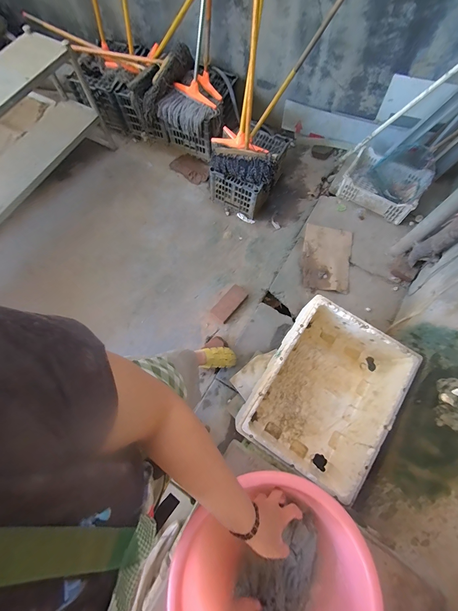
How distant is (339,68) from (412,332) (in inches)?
65.28

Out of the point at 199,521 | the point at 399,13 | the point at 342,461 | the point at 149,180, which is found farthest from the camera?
the point at 149,180

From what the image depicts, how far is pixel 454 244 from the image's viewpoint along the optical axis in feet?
4.269

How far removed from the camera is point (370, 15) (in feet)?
4.572

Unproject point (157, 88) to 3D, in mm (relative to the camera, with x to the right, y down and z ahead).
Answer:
(-458, -1390, 1700)

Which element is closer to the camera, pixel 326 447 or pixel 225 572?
pixel 225 572

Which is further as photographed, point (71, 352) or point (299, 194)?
point (299, 194)

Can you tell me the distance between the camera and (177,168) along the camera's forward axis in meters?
1.987

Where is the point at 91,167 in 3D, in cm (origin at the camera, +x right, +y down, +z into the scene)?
(-103.7, -104.0, 199.7)

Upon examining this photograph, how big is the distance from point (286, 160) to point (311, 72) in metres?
0.518

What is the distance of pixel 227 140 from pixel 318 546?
191.8 cm

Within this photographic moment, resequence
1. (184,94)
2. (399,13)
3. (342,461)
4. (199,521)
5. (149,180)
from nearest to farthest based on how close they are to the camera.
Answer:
(199,521)
(342,461)
(399,13)
(184,94)
(149,180)

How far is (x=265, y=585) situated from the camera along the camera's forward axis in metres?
0.517

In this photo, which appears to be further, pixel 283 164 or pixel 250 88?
pixel 283 164

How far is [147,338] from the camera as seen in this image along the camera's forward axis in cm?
154.7

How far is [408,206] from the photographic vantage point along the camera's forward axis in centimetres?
163.0

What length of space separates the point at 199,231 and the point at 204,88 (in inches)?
37.80

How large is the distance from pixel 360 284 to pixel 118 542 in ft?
5.486

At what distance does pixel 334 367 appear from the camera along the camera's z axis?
3.984 ft

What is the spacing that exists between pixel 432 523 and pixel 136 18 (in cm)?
287.8

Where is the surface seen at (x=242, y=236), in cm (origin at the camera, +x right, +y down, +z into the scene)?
(8.9, -46.8, 180.5)

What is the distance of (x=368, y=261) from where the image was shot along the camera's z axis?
1711 mm

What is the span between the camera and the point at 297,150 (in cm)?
206.3
